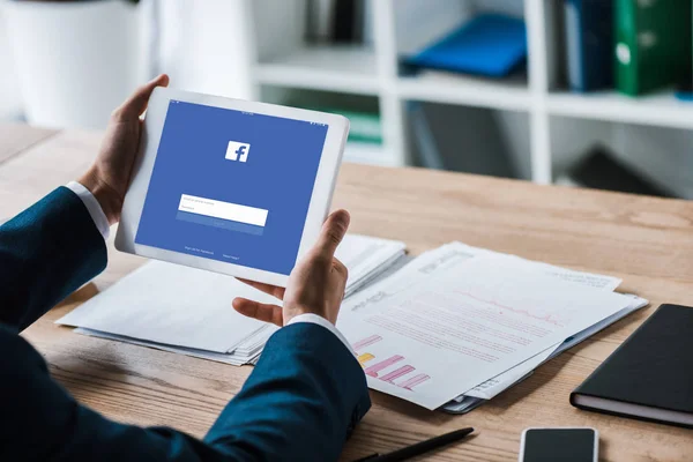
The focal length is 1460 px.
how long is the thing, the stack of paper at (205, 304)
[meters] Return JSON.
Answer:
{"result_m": 0.39}
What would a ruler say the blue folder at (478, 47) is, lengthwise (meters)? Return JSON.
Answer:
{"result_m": 0.25}
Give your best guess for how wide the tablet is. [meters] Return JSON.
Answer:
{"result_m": 0.20}
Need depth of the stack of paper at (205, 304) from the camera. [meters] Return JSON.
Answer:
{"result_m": 1.64}
